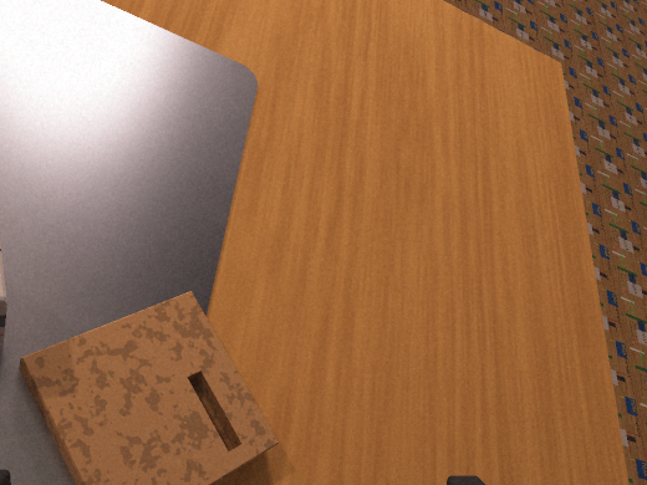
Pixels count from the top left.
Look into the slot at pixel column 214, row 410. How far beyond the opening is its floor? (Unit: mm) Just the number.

8

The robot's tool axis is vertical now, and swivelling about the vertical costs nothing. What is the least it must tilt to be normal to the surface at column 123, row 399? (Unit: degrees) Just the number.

0

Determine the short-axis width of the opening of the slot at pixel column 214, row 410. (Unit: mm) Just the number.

5

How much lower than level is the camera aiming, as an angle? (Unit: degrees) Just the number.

48

